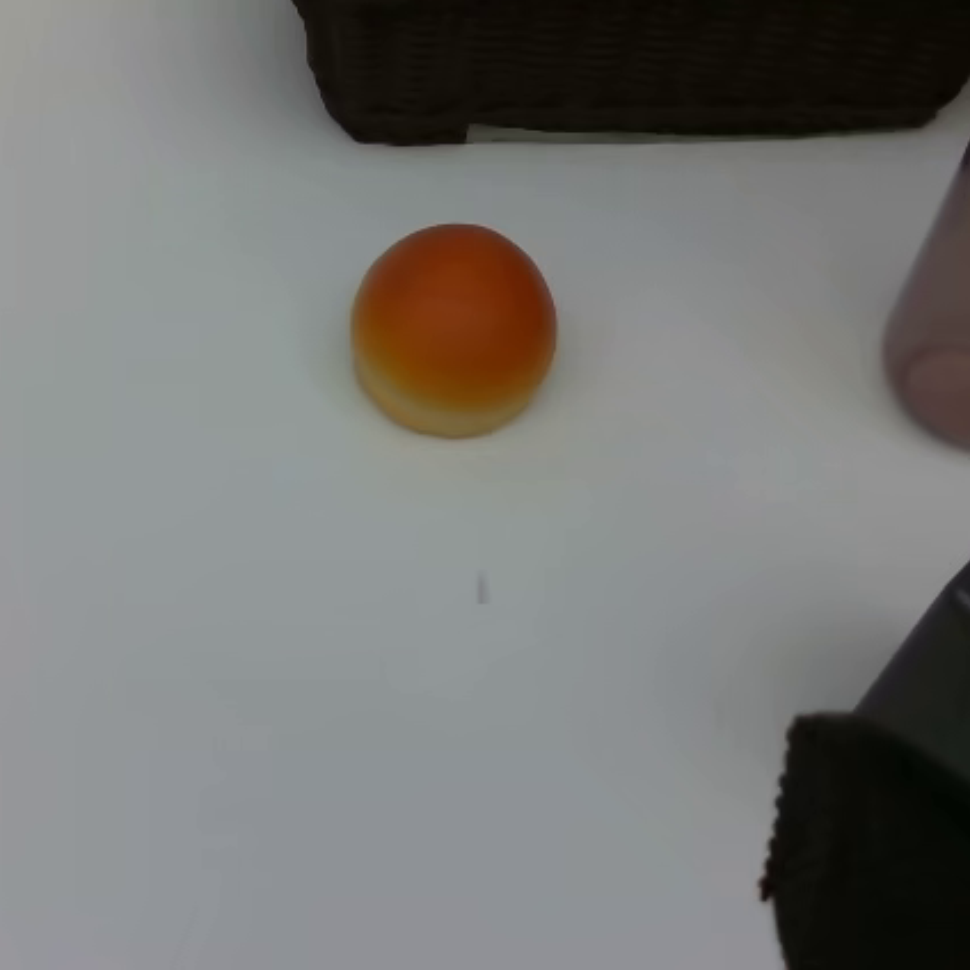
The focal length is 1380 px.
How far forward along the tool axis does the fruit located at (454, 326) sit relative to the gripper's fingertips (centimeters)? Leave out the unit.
30.0
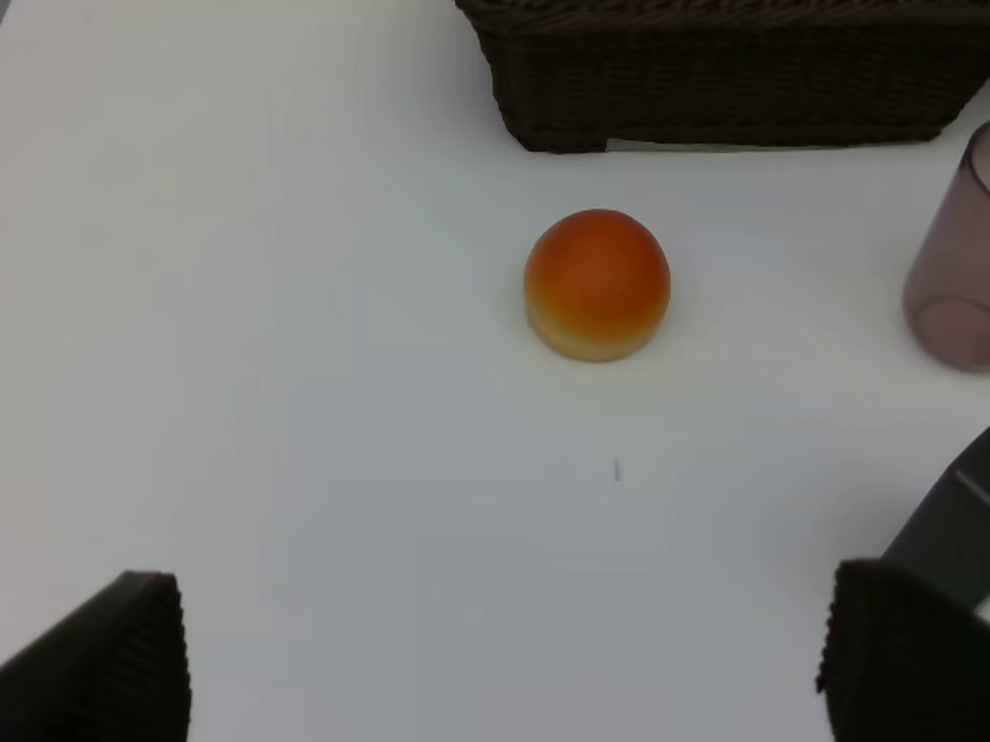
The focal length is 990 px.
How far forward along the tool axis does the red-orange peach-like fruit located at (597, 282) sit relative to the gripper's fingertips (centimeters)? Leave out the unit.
30.0
